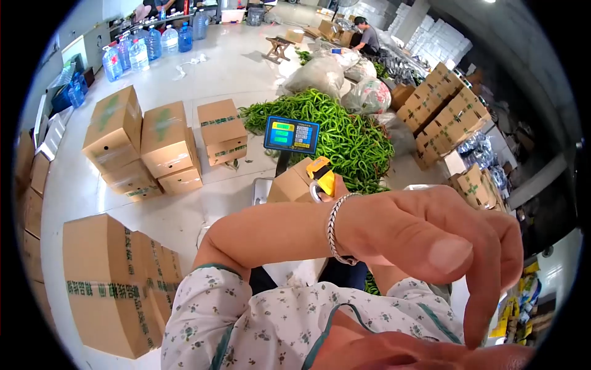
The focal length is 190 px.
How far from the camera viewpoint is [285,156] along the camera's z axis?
94.7 centimetres

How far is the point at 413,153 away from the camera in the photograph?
4.973 ft

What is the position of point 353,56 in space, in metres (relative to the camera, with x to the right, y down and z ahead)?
(0.654, -1.653, 1.909)

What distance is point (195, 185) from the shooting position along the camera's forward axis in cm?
87.5

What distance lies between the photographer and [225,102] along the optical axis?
3.217ft

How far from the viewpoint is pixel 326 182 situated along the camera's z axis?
55.9 centimetres

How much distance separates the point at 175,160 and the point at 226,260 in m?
0.684

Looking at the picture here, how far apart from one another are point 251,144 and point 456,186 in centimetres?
157.5

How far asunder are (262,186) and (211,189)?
0.280m

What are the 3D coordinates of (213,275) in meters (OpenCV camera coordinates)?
(-0.098, 0.097, 0.175)

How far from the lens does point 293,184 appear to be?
2.094 feet

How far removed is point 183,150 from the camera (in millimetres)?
663

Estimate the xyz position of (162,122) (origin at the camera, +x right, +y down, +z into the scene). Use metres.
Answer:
(-0.566, -0.261, 0.580)

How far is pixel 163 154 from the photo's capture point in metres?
0.603

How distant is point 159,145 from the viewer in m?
0.568
